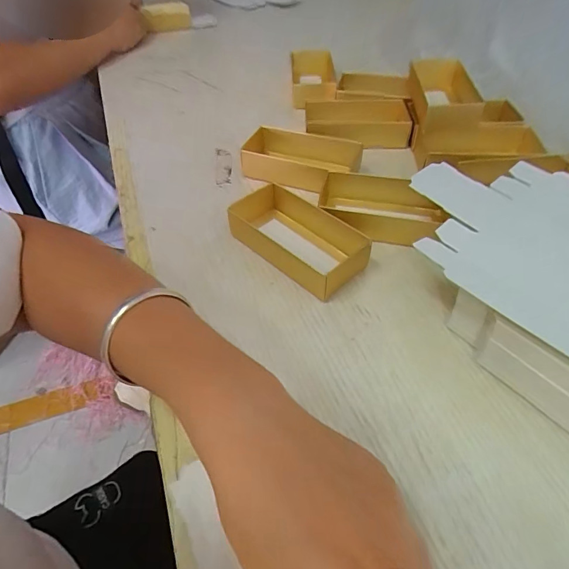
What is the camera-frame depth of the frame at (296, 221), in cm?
34.9
